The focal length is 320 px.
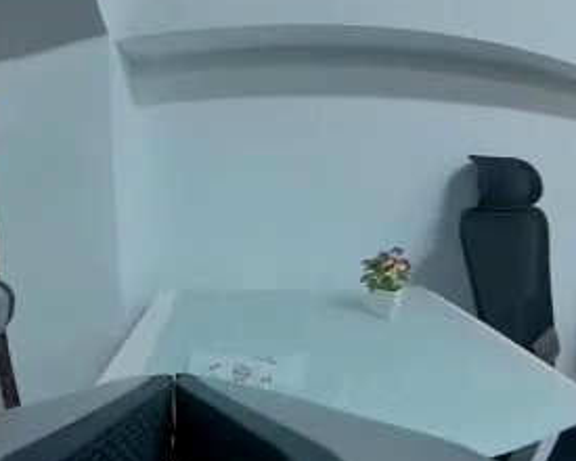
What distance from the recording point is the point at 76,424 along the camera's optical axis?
5.7cm

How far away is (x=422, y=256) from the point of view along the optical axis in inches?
42.30

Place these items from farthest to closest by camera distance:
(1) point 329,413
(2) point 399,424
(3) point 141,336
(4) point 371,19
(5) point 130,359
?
(4) point 371,19 > (3) point 141,336 > (5) point 130,359 > (2) point 399,424 > (1) point 329,413

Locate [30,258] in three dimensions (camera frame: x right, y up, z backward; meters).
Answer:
(-0.698, -0.088, -0.675)

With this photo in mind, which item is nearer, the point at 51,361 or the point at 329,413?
the point at 329,413

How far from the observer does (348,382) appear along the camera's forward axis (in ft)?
1.693

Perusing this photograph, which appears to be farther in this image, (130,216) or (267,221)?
(267,221)

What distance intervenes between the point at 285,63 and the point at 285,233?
0.517 meters

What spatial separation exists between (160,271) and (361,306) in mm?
591

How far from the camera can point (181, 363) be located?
510 mm

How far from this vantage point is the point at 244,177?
3.062 feet

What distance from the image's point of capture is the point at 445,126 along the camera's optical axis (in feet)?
3.421

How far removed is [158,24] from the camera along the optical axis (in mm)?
688

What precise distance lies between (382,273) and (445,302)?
27.2cm

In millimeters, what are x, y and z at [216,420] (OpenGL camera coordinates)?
(-17, -55, -82)

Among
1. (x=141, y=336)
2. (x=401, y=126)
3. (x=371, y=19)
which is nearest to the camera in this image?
(x=141, y=336)

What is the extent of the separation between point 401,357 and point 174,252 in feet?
2.180

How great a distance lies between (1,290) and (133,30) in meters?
0.855

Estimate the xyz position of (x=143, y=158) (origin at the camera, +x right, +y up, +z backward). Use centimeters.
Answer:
(-42.5, 22.2, -86.6)

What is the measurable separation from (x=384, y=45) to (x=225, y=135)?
568mm

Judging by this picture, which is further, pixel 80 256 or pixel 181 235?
pixel 181 235

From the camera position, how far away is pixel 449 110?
1.040m

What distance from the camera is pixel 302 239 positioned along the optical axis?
0.990 meters
